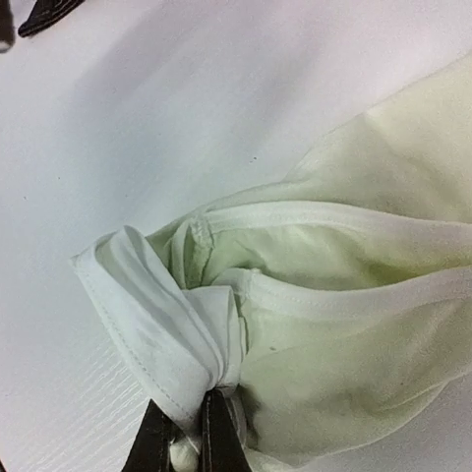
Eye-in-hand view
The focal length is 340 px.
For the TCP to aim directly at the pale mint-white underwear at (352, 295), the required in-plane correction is forty-seven millimetres right and thirty-five millimetres up.
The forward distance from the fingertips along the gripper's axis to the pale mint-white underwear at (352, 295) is nine millimetres.
